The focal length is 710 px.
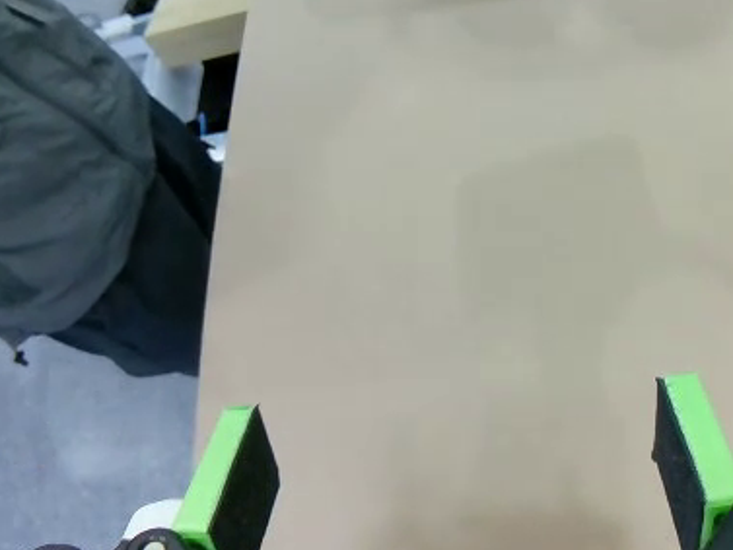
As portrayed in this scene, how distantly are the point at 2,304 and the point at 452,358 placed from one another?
1.476 ft

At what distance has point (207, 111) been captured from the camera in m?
1.734

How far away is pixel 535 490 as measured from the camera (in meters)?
0.469

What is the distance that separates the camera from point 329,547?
499mm

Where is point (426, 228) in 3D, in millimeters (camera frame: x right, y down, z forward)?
(47, -37, 556)

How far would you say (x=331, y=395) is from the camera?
0.536m

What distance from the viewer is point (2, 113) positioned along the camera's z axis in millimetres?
569

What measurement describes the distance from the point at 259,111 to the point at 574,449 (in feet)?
1.334

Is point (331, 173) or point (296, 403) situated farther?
point (331, 173)

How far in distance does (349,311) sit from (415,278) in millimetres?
58

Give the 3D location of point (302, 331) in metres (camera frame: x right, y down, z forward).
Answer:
(-0.051, 0.045, 0.560)

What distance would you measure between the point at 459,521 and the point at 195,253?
508 millimetres

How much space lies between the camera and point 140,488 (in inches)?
62.68

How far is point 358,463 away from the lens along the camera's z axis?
0.513 m

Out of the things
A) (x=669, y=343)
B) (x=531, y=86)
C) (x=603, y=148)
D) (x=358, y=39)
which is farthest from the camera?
(x=358, y=39)

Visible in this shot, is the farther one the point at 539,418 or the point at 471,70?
the point at 471,70

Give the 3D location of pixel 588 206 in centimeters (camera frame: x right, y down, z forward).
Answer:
(16.9, -5.1, 52.1)

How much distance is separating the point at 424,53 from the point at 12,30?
38.8cm

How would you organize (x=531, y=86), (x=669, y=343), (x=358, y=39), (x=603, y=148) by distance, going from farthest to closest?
(x=358, y=39)
(x=531, y=86)
(x=603, y=148)
(x=669, y=343)

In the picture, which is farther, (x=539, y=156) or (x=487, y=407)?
(x=539, y=156)

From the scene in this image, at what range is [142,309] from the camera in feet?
2.665

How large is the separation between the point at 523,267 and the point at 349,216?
151mm

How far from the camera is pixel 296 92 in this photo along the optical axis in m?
0.637
